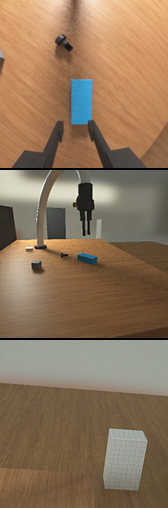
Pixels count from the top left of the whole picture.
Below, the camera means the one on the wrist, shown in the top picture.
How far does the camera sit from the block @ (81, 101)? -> Close to 25.2 centimeters.
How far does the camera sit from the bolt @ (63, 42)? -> Close to 25.4 centimeters.
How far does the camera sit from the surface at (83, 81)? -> Close to 25.1 centimeters.
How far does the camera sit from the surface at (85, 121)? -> Close to 25.5 centimeters.
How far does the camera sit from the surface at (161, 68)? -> Close to 31.8 centimeters.
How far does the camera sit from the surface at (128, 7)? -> Close to 29.7 centimeters.
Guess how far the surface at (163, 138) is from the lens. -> About 139.3 centimeters.
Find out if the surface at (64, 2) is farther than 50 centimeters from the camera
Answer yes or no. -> No
